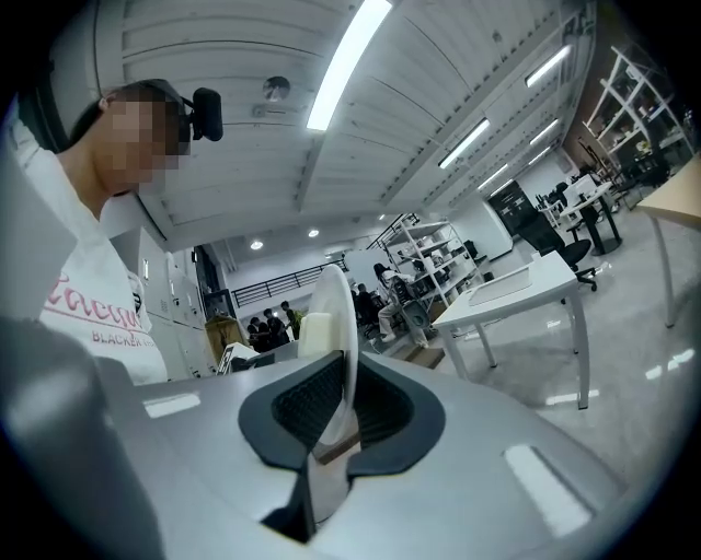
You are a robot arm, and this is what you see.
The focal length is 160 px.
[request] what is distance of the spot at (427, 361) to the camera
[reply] 157.7 cm
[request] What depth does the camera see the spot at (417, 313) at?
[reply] 214.0 cm
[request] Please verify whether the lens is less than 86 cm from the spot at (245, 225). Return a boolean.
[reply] False
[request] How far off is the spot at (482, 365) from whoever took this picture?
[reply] 109.4 cm
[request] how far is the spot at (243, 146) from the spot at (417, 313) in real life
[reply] 274.1 cm
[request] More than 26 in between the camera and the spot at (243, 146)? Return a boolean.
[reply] True
